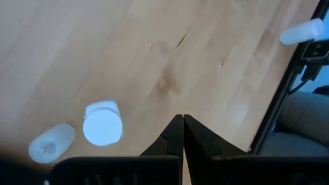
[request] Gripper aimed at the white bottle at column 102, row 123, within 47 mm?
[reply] No
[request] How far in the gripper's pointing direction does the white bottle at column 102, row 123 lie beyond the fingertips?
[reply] 5.7 cm along the approach axis.
